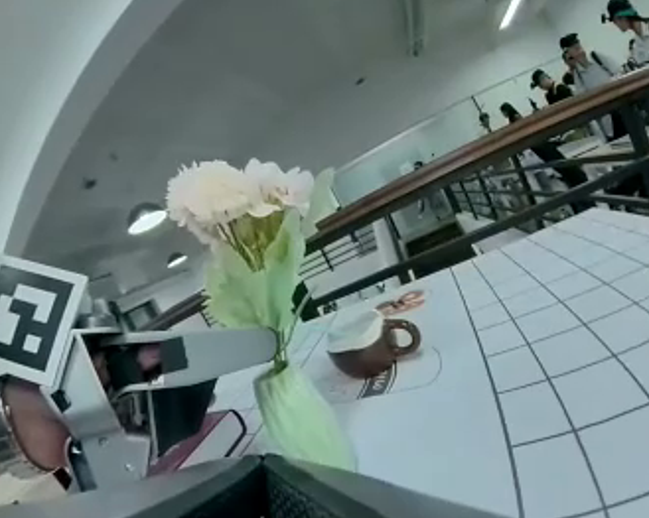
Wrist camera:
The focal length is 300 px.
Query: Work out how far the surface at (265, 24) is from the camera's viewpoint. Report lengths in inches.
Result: 106.8 in
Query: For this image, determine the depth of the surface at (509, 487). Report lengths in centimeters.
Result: 15.6 cm
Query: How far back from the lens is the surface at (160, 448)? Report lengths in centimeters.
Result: 17.5 cm
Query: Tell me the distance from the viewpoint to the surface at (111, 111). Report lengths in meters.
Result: 2.487 m
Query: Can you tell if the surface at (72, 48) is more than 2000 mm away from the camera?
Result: No
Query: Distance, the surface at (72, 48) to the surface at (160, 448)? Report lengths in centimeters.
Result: 174.4 cm
